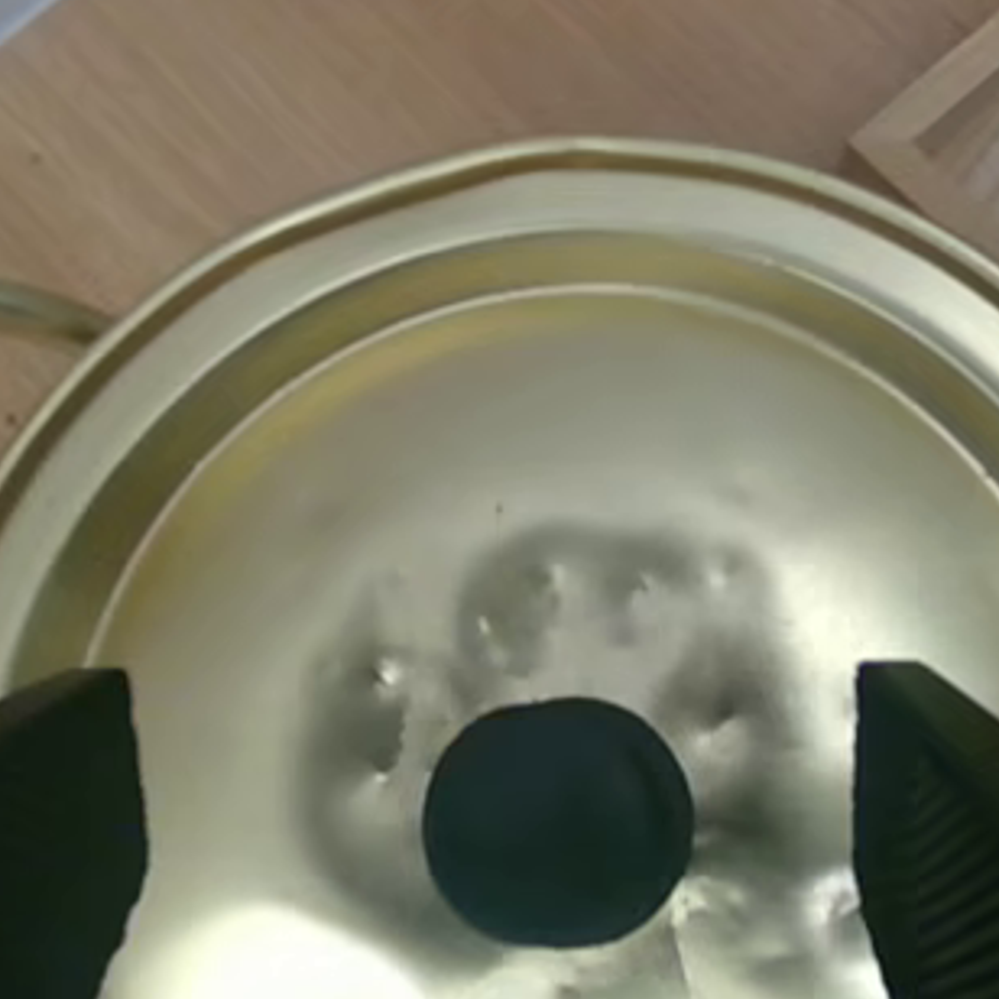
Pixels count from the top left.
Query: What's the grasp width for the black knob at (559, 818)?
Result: 3.0 centimeters
